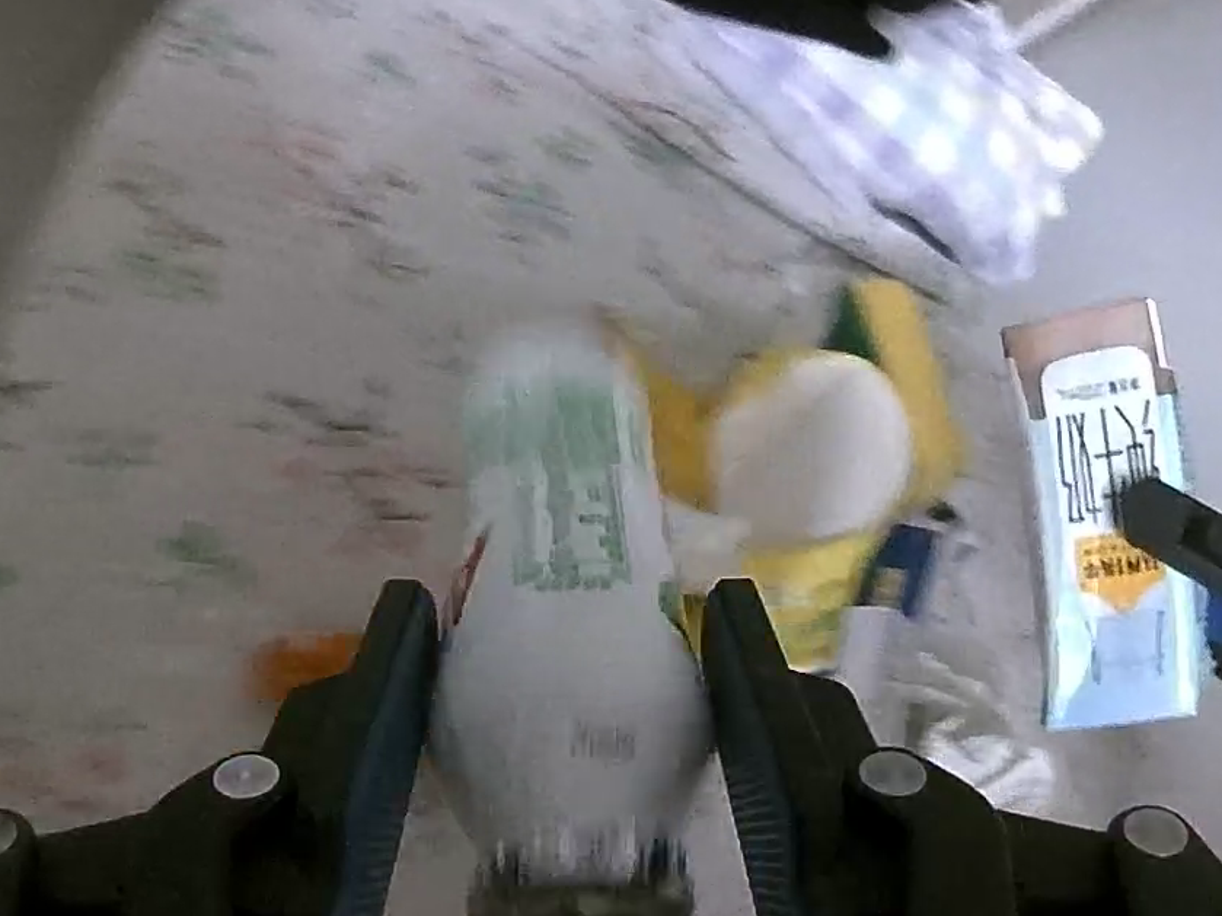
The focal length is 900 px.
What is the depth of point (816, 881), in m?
0.066
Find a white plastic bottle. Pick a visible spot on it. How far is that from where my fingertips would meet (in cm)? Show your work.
Where the fingertips would meet: at (575, 609), depth ~ 13.1 cm
White plastic bottle: at (573, 731), depth ~ 9.3 cm
Ahead = object depth - fingertip depth = 9.3 - 13.1 = -3.8 cm
Right of the fingertips ~ 0.0 cm
Down from the fingertips ~ 0.4 cm
Straight-line distance = sqrt(ahead**2 + right**2 + down**2) = sqrt((-3.8)**2 + 0.0**2 + 0.4**2) = 3.8 cm
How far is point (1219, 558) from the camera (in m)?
0.185
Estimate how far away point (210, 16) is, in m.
0.270
